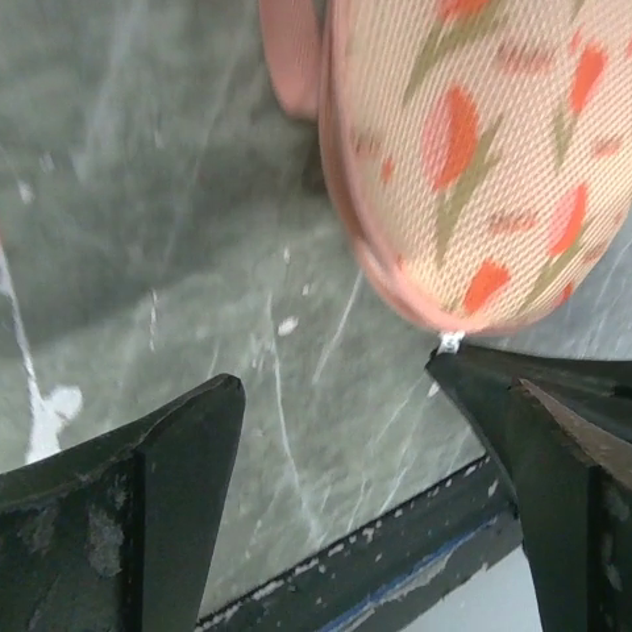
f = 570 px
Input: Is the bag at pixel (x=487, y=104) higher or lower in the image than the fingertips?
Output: higher
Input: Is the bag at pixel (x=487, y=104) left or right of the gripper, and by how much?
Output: right by 3 centimetres
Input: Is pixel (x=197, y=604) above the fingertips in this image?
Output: no
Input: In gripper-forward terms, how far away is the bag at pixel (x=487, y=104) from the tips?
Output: 8 centimetres
